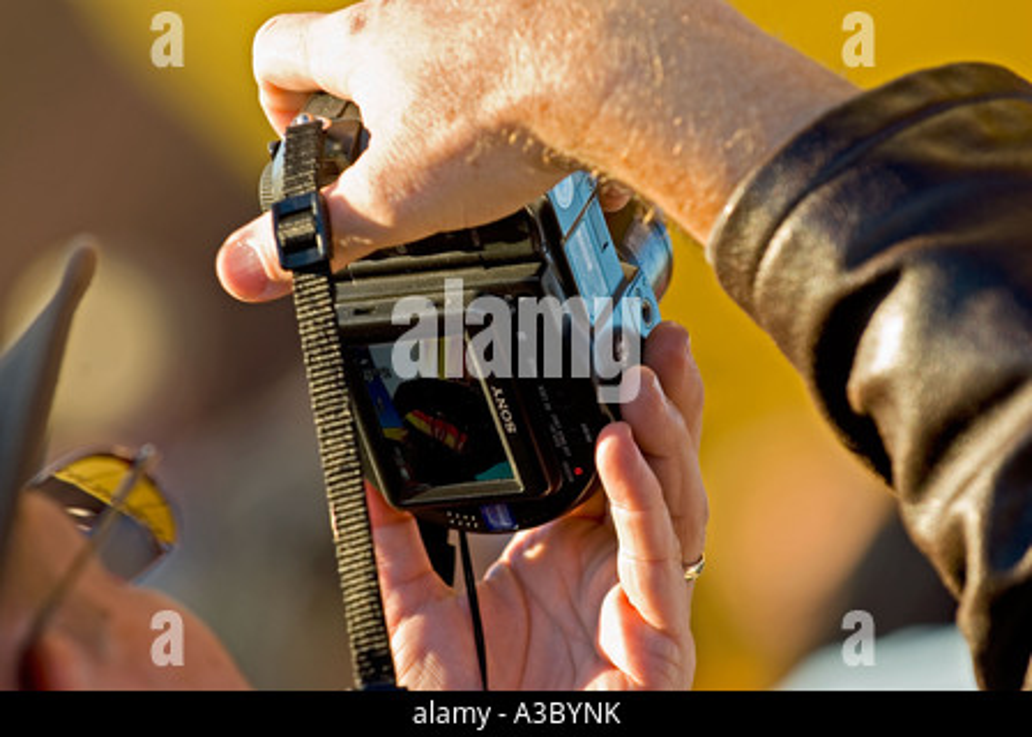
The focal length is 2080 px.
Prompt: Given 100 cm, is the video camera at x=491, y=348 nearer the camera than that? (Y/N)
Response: Y.

